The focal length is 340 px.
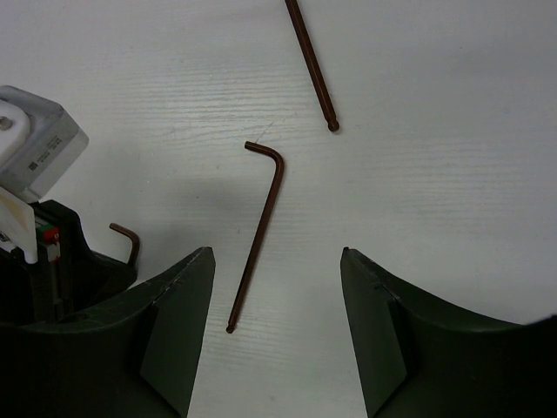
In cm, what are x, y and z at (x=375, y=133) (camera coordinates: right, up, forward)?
(6.9, 5.1, 23.5)

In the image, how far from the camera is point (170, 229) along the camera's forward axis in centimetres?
27.5

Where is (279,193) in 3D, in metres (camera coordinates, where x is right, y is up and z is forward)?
(0.003, 0.010, 0.252)

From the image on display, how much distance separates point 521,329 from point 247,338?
0.243m

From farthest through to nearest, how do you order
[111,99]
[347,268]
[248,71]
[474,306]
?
[111,99], [248,71], [474,306], [347,268]

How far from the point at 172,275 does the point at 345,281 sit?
6.7cm

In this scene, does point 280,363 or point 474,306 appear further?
point 280,363

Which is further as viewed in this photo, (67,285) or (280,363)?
(280,363)

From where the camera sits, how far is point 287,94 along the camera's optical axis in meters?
0.249

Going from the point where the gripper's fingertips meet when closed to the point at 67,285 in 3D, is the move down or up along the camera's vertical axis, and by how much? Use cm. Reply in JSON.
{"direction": "down", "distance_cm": 2.3}

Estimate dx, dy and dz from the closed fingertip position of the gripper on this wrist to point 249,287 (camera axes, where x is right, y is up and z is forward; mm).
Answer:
(-20, -40, 111)

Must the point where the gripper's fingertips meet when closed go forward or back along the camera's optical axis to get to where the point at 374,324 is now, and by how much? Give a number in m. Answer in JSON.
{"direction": "back", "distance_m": 0.055}

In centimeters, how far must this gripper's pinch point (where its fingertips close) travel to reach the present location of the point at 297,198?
10.5

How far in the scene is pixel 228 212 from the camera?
263 mm

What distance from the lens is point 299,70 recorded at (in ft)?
0.807

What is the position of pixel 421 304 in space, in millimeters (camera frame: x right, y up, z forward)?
(35, -23, 82)

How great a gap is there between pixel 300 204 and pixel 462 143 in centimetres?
11.4

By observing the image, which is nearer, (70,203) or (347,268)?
(347,268)

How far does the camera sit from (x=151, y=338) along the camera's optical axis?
8.0 centimetres

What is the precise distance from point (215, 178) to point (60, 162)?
11.5 cm

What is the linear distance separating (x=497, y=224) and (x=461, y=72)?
101 mm

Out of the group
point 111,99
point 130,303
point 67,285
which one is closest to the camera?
point 130,303

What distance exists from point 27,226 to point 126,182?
5.01 inches

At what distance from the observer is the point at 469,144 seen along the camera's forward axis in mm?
221

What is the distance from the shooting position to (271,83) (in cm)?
25.2

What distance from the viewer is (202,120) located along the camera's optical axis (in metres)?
0.266

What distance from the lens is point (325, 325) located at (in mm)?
247
